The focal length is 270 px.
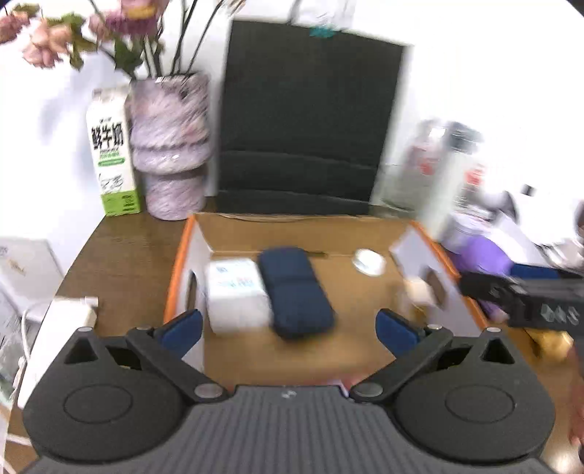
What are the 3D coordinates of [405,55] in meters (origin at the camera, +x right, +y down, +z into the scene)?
(0.159, -0.259, 0.282)

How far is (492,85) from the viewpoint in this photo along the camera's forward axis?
1.263 feet

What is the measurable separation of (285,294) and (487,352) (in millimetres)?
242

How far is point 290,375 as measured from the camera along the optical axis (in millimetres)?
257

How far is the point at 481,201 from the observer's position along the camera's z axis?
0.515 meters

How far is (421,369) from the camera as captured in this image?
0.068 m

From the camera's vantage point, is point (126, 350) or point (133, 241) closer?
point (126, 350)

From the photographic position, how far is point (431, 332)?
0.092 metres

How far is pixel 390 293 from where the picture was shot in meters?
0.359

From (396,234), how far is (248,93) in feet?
0.983

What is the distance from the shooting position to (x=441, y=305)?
0.308 m

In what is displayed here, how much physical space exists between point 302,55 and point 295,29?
0.130ft

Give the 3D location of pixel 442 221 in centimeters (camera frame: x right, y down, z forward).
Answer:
(28.2, -4.2, 44.8)

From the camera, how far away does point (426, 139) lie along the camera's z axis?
0.458 m

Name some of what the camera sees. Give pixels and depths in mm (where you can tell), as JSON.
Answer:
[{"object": "white tissue packet", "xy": [235, 291], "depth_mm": 283}, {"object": "white charger", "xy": [58, 329]}, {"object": "milk carton", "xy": [112, 152], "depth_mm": 358}, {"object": "white ribbed jar lid", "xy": [369, 261], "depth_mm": 389}, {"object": "navy blue zip pouch", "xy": [295, 291], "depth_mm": 309}, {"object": "open cardboard box", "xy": [203, 234], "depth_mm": 353}]

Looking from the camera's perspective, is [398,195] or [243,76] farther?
[398,195]

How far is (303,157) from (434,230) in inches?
11.03

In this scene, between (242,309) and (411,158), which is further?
(411,158)
